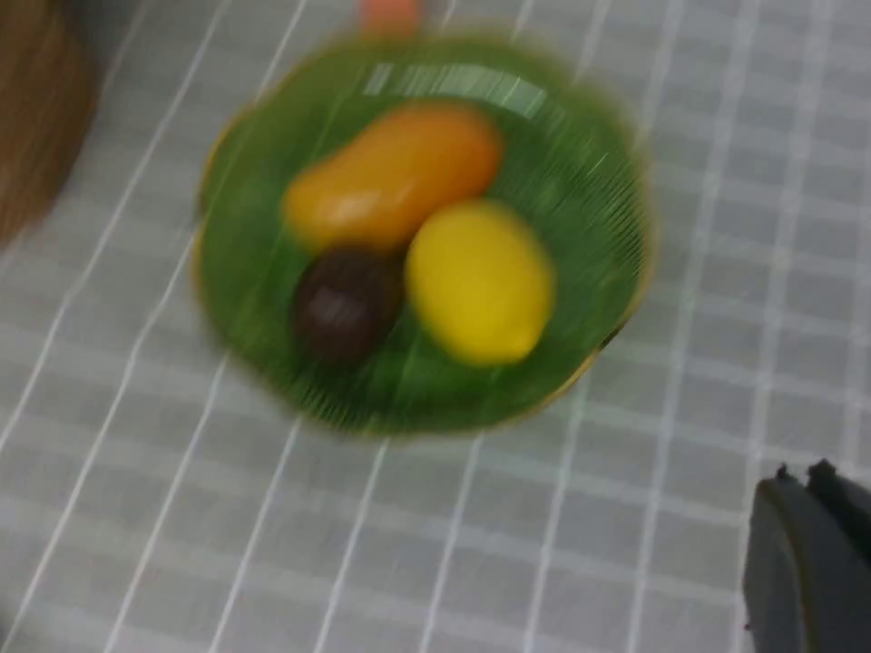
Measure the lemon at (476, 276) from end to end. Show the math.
True size ≈ 8.7 cm
Endpoints: (434, 213), (528, 354)
Size in pixels = √((528 − 434)² + (354 − 213)²) = 169 px
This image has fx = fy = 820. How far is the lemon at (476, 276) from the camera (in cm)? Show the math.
Distance = focal length × true size / size in pixels = 820 × 8.7 / 169 = 42.2 cm
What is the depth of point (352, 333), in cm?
40.3
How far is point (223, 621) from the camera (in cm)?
39.5
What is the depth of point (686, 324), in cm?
46.2
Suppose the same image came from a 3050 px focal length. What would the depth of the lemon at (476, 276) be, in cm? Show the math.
Distance = focal length × true size / size in pixels = 3050 × 8.7 / 169 = 157.0 cm
